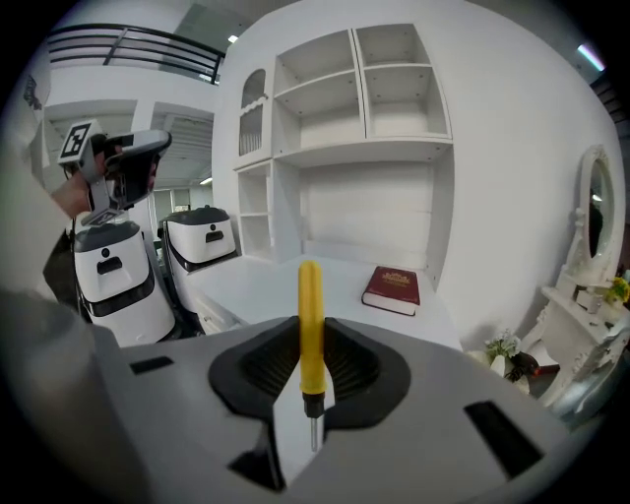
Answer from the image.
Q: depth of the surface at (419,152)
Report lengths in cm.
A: 43.5 cm
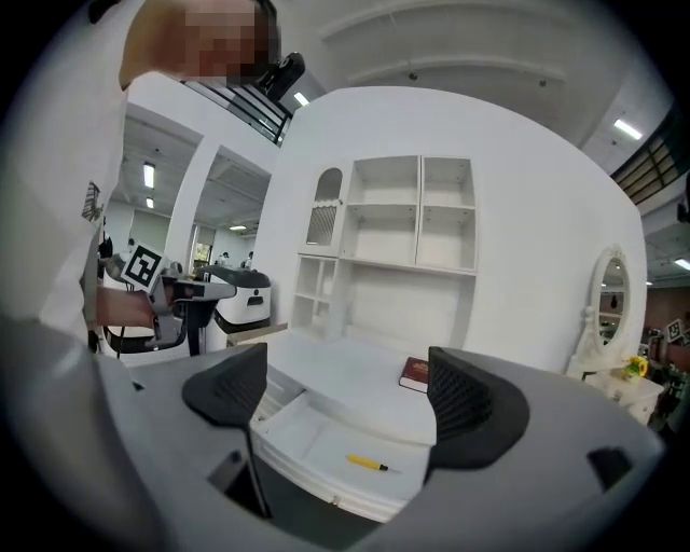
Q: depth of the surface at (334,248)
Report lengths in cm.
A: 89.7 cm
